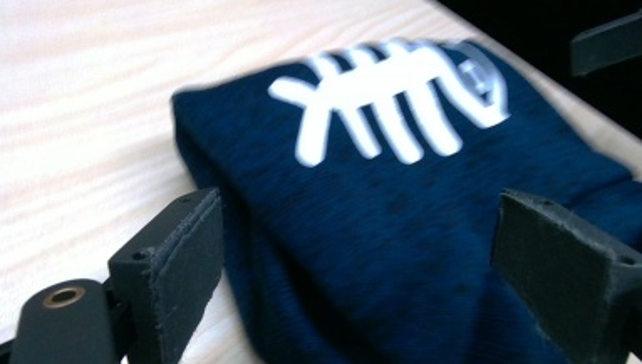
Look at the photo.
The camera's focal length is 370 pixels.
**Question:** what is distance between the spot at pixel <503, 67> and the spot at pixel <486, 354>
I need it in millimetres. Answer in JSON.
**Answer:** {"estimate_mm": 176}

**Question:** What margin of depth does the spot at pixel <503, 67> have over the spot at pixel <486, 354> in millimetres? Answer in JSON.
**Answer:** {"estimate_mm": 112}

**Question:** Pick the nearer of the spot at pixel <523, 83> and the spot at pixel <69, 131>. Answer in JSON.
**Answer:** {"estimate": "spot at pixel <69, 131>"}

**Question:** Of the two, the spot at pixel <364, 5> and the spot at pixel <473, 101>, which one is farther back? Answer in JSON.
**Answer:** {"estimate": "spot at pixel <364, 5>"}

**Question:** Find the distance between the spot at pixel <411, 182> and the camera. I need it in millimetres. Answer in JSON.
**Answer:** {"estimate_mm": 147}

